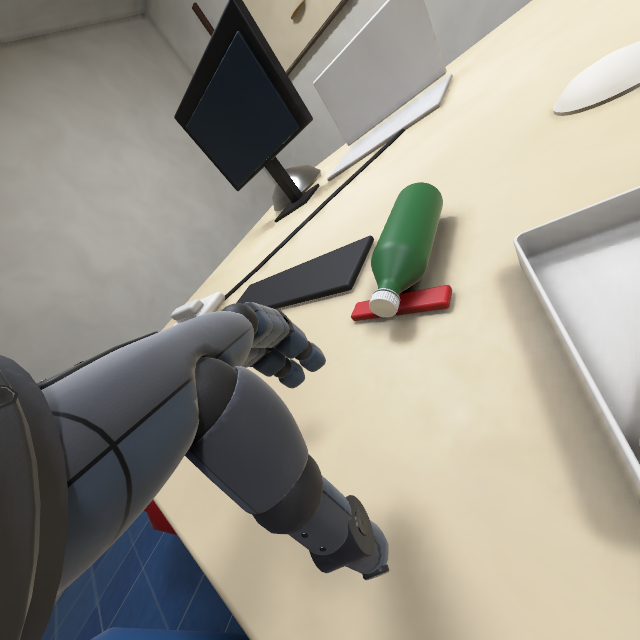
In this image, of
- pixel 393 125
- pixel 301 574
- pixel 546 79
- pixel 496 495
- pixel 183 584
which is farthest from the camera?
pixel 183 584

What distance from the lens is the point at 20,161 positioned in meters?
2.067

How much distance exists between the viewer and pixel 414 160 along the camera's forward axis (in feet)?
2.155

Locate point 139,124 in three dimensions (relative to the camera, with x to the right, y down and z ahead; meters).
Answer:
(-1.882, -2.038, 2.704)

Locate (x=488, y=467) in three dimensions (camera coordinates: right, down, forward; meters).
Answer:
(0.111, 0.097, 0.171)

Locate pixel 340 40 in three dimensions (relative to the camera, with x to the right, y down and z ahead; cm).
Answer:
(19.2, -261.3, 242.5)

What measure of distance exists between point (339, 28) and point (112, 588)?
15.352 feet

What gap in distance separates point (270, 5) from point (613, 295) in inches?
143.96

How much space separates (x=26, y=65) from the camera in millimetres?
2156

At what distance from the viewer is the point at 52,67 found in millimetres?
2271

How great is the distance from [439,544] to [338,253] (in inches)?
18.03

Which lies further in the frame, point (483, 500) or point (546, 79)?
point (546, 79)

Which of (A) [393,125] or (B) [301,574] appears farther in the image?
(A) [393,125]

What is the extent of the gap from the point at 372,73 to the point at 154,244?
98.98 inches

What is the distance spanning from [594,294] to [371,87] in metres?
1.324

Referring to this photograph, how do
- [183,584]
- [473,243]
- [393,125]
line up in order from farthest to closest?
[183,584] > [393,125] > [473,243]

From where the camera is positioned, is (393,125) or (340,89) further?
(340,89)

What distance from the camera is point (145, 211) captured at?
2.649 meters

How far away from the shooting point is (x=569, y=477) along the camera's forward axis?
0.480 ft

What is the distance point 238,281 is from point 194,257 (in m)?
2.311

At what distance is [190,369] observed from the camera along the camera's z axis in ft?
0.209

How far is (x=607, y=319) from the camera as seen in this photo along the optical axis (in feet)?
0.595

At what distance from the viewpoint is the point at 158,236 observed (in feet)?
8.879
